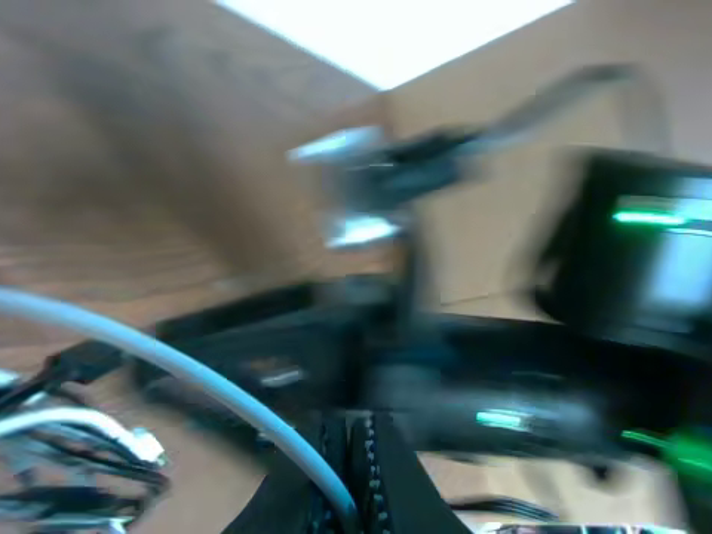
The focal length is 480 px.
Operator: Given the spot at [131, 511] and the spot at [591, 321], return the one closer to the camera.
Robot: the spot at [591, 321]
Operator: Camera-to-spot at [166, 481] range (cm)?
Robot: 33.2 cm
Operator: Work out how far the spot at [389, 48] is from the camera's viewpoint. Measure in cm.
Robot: 73.6 cm
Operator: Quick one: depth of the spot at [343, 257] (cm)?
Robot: 62.5 cm
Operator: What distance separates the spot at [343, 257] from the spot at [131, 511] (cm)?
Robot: 38.4 cm
